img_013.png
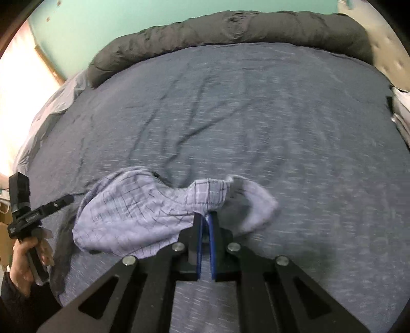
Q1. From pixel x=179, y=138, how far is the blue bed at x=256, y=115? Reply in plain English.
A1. The vector from pixel x=179, y=138 to the blue bed at x=256, y=115 has a length of 0.128 m.

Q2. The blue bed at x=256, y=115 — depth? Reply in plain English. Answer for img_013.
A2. The distance between the lens and the blue bed at x=256, y=115 is 0.231 m.

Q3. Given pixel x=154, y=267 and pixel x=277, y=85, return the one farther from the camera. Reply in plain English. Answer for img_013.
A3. As for pixel x=154, y=267 and pixel x=277, y=85, the farther away is pixel x=277, y=85.

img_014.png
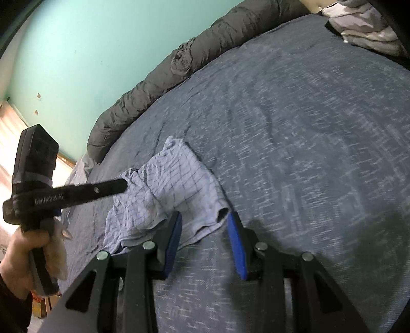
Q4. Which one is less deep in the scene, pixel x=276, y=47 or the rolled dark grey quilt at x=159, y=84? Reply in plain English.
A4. Between pixel x=276, y=47 and the rolled dark grey quilt at x=159, y=84, the one more in the foreground is pixel x=276, y=47.

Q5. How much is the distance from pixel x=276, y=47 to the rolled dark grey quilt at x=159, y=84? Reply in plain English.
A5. The actual distance between pixel x=276, y=47 and the rolled dark grey quilt at x=159, y=84 is close to 0.655 m.

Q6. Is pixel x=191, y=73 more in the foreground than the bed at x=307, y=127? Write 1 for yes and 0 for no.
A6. 0

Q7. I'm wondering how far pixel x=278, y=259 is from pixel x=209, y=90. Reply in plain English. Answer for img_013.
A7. Pixel x=209, y=90 and pixel x=278, y=259 sit about 0.312 m from each other.

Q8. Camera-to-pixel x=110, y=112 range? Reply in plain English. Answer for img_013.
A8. The depth at pixel x=110, y=112 is 0.344 m.

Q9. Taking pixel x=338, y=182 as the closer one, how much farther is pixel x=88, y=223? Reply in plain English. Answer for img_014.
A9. The additional distance from the camera to pixel x=88, y=223, beyond pixel x=338, y=182, is 0.393 m.

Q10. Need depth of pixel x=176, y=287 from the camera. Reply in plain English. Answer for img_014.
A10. Seen from the camera, pixel x=176, y=287 lies at a depth of 0.142 m.

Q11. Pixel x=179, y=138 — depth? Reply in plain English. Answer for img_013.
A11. From the lens, pixel x=179, y=138 is about 0.240 m away.

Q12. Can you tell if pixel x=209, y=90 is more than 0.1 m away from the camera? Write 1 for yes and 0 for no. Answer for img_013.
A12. 1

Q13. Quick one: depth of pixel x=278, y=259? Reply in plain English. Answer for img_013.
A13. Pixel x=278, y=259 appears at a camera distance of 0.064 m.

